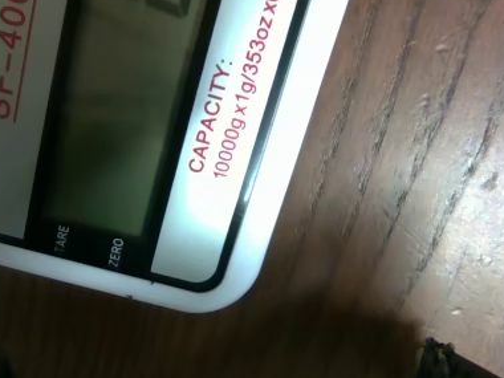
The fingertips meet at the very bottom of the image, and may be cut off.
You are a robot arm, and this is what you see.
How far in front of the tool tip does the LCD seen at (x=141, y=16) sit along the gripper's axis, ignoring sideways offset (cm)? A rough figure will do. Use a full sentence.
The gripper's remaining advance to be level with the LCD seen at (x=141, y=16) is 1 centimeter.
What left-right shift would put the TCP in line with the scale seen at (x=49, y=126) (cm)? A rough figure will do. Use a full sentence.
Seen from the wrist camera, the scale seen at (x=49, y=126) is offset from the fingertips by 3 centimeters left.
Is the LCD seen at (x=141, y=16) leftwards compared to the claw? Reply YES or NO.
YES
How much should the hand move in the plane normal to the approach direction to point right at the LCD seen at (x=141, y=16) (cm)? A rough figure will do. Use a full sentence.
The sideways and vertical offset from the gripper's axis to the LCD seen at (x=141, y=16) is 1 centimeter left and 7 centimeters up.
